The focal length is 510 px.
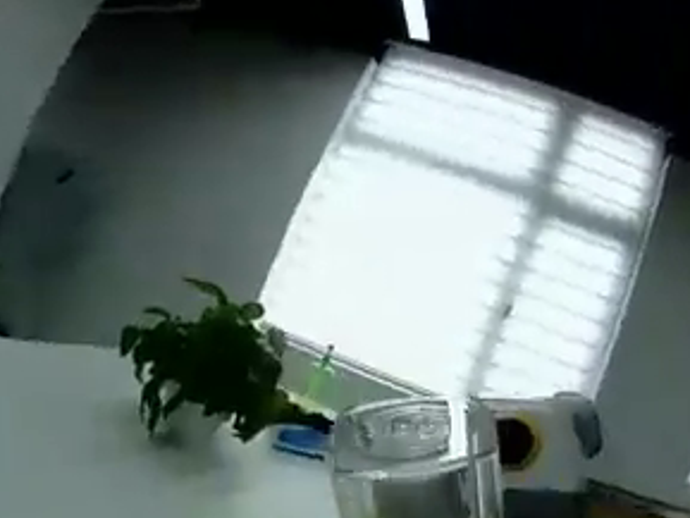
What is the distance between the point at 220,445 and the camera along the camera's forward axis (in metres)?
1.085

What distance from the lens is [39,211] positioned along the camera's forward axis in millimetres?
3102

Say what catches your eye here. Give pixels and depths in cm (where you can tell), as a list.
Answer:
- potted plant (211, 361): 95.8 cm
- clear cap (419, 504)

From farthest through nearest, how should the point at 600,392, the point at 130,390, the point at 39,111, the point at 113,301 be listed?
the point at 39,111 > the point at 113,301 > the point at 600,392 > the point at 130,390

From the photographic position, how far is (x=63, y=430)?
0.789 meters

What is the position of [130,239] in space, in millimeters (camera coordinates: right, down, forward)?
(-1321, -143, 2889)

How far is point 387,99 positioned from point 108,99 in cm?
198.8

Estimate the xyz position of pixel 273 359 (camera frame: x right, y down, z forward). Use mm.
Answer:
(-160, 215, 1083)

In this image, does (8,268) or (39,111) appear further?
(39,111)

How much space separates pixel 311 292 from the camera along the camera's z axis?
265.3 cm

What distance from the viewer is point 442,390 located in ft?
7.871

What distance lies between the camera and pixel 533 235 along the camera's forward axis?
7.957 ft

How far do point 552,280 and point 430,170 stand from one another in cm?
85.9

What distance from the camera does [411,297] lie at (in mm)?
2522

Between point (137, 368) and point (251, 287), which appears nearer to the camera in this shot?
point (137, 368)

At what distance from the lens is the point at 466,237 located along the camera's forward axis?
2.511 meters

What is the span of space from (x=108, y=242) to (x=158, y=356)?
7.341ft

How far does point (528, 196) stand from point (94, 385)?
7.101 feet
